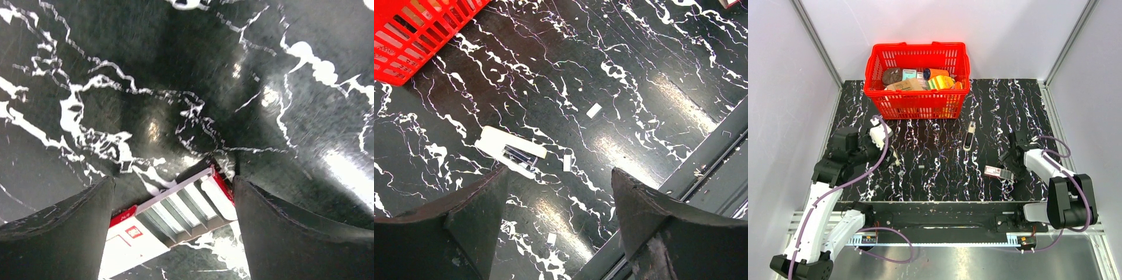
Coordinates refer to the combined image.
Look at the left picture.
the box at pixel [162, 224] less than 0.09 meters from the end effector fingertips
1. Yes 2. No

1

